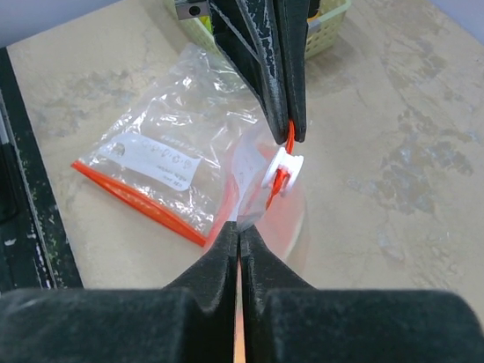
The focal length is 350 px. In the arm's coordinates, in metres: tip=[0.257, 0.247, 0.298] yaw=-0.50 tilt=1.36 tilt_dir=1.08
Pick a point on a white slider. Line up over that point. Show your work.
White slider: at (283, 161)
Spot straight below the gripper: (256, 313)
Error right in the picture ≈ 0.020 m
Error up in the picture ≈ 0.022 m
Picture right, in the arm's axes = (cos(yaw), sin(yaw)) = (cos(-0.50), sin(-0.50)) = (0.878, -0.479)
Picture up, in the arm's axes = (-sin(yaw), cos(yaw)) = (0.479, 0.878)
Move = error right × picture right + error up × picture up = 0.020 × (0.878, -0.479) + 0.022 × (0.479, 0.878) = (0.028, 0.010) m
New position = tip + move = (0.257, 0.247) + (0.028, 0.010) = (0.285, 0.257) m
Length of the move = √(0.028² + 0.010²) = 0.030 m
Already lined up (within 0.02 m)? 0.030 ≥ 0.02, so no
